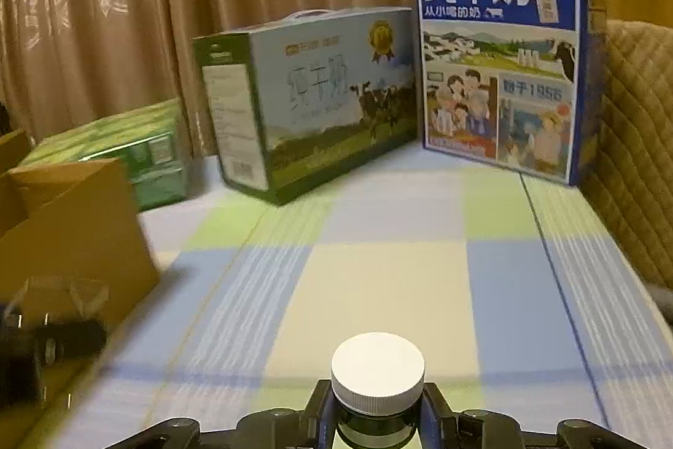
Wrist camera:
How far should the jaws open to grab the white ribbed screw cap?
2.6 centimeters
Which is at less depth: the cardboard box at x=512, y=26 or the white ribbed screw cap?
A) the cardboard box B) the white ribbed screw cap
B)
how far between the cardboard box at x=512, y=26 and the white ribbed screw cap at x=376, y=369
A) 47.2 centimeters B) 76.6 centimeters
A)
